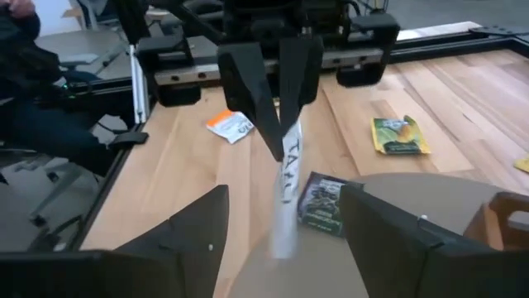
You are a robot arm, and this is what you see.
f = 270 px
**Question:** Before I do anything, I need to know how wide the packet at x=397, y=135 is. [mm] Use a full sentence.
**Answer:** For the packet at x=397, y=135, the width is 64 millimeters.

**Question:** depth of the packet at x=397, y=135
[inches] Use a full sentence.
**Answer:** In this image, the depth of the packet at x=397, y=135 is roughly 14.6 inches.

